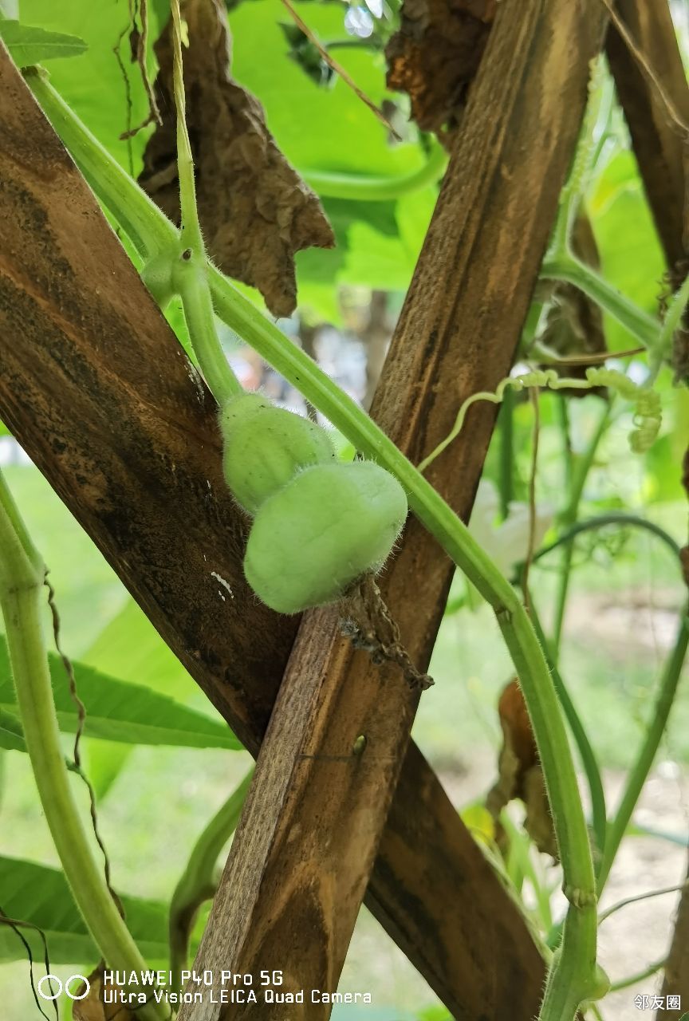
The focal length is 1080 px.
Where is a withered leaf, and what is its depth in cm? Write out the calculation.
Location: (521, 774)
Endpoints: (509, 684), (539, 849)
Apparent span = sqrt((539 - 509)^2 + (849 - 684)^2) = 168 px
Real span ≈ 9.2 cm
Depth = focal length * real span / apparent span = 1080 * 9.2 / 168 = 59.1 cm
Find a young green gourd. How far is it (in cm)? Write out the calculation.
Location: (305, 506)
Endpoints: (240, 396), (350, 583)
Apparent span = sqrt((350 - 240)^2 + (583 - 396)^2) = 217 px
Real span ≈ 7.0 cm
Depth = focal length * real span / apparent span = 1080 * 7.0 / 217 = 34.8 cm
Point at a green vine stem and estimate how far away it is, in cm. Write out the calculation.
Location: (435, 517)
Endpoints: (35, 73), (592, 988)
Apparent span = sqrt((592 - 35)^2 + (988 - 73)^2) = 1071 px
Real span ≈ 42.1 cm
Depth = focal length * real span / apparent span = 1080 * 42.1 / 1071 = 42.5 cm
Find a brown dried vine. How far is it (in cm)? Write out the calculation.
Location: (378, 631)
Endpoints: (350, 591), (421, 690)
Apparent span = sqrt((421 - 350)^2 + (690 - 591)^2) = 122 px
Real span ≈ 4.3 cm
Depth = focal length * real span / apparent span = 1080 * 4.3 / 122 = 38.1 cm
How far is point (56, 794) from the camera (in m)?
0.450
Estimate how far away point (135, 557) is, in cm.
40.2
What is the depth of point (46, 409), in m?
0.388
